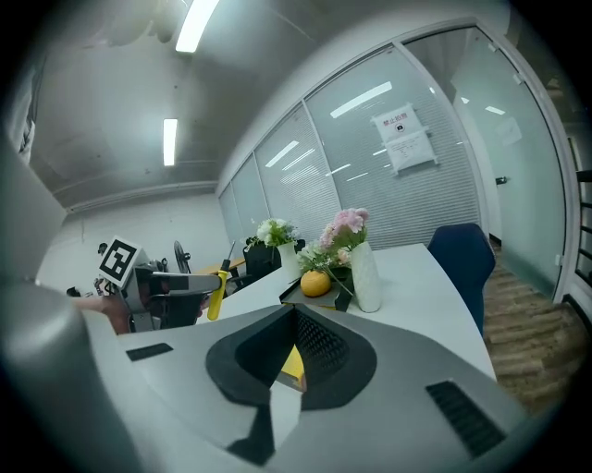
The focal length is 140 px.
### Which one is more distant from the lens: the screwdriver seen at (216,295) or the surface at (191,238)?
the surface at (191,238)

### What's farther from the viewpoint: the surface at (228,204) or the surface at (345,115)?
the surface at (228,204)

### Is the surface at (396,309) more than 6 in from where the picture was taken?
yes

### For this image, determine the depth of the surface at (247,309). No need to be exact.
around 22 in

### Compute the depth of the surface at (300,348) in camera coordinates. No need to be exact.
around 4 in

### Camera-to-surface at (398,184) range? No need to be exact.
around 35 in

